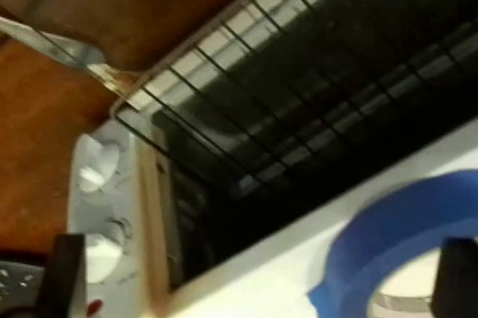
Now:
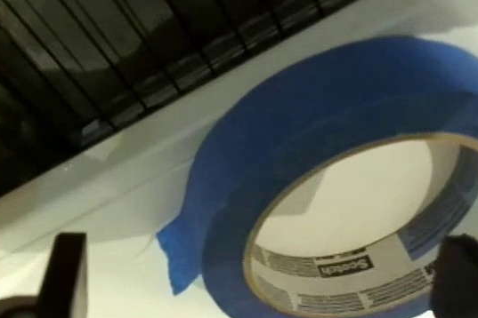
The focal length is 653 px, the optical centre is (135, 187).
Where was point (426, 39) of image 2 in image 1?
out of view
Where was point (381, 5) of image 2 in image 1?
[445, 148]
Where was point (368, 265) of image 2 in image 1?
hidden
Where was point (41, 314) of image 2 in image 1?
on the gripper
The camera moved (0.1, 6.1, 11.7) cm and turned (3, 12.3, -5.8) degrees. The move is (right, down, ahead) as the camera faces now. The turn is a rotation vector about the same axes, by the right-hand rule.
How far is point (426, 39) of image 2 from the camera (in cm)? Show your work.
Same point in image 1: out of view, so can't triangulate
Estimated depth ≈ 18.6 cm
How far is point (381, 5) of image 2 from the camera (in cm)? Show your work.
Same point in image 1: (445, 148)
Lens distortion: small
Corrected for the turn = (445, 148) rotated by (-3, -12.3, 5.8) degrees = (287, 206)
Disparity in y = 206 - 5 = 201 px
Pixels from centre = 206 - 187 = 19 px
Depth = (focal length · move down - pixels from centre · move ahead) / disparity = (653 · 6.1 - 19 · 11.7) / 201 = (3983.3 - 222.3) / 201 = 3761 / 201 = 18.7 cm
